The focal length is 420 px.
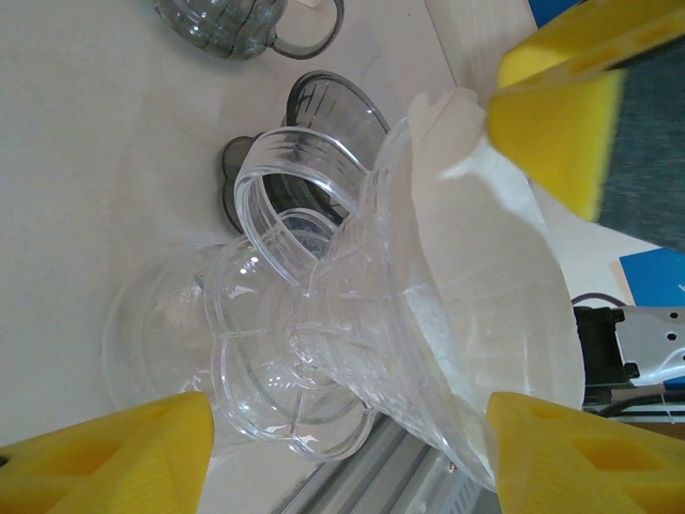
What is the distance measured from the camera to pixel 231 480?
22.9 cm

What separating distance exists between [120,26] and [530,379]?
28.4cm

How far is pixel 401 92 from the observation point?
1.667 ft

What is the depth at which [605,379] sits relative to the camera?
355 millimetres

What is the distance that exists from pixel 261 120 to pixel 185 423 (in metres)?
0.275

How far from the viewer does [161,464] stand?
2.77 inches

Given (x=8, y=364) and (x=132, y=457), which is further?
(x=8, y=364)

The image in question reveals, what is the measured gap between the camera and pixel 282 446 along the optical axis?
25.8 centimetres

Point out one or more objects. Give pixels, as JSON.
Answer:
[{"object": "filter", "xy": [471, 214]}]

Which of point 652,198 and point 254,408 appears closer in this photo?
point 652,198

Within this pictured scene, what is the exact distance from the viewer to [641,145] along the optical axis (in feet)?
0.287

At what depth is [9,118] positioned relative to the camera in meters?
0.193

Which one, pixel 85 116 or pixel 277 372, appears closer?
pixel 277 372

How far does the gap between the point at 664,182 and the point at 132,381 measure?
0.221m

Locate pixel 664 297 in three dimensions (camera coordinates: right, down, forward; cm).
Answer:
(48.6, 6.2, 62.9)

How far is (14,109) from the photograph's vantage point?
0.642 ft

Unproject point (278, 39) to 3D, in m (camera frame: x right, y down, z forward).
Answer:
(-0.049, -0.167, 0.321)

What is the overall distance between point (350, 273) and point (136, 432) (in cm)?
5.3
